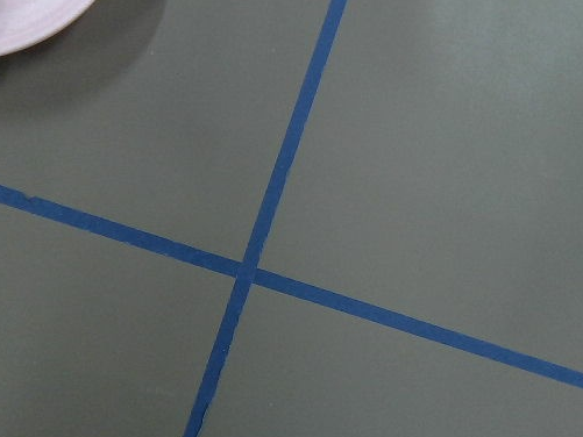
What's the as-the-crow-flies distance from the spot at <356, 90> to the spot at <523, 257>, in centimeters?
15.9cm
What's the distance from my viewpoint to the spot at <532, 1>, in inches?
14.7in
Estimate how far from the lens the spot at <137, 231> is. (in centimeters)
33.0cm
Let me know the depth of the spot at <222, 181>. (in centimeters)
33.8cm
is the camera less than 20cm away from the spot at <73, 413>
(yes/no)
No
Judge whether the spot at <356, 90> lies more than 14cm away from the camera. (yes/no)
Yes
